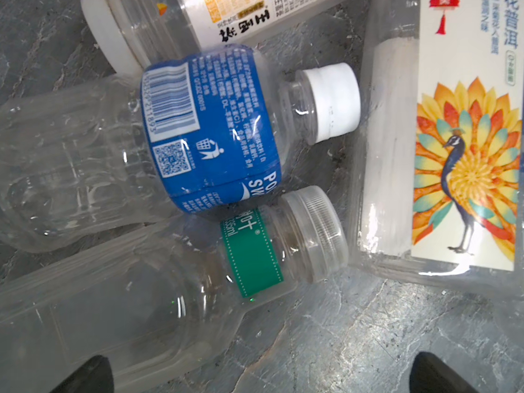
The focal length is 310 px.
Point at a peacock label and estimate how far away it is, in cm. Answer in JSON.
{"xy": [473, 21], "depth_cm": 11.8}
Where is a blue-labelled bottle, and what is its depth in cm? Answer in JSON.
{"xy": [110, 153], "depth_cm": 11.8}
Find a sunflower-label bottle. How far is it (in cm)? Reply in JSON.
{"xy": [445, 62], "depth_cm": 11.7}
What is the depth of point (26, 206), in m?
0.12
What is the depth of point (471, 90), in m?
0.12
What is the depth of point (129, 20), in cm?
13.6
